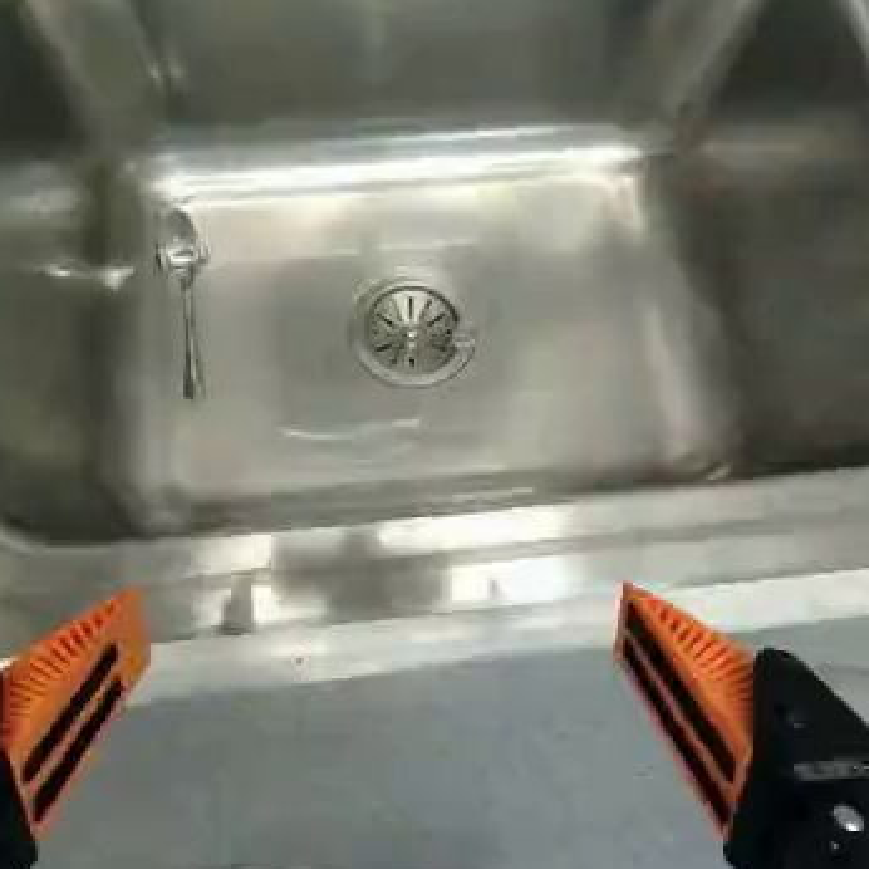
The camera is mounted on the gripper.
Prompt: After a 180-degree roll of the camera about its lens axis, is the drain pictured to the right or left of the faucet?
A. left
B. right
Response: A

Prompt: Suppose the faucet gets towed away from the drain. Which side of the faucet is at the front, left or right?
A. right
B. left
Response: B

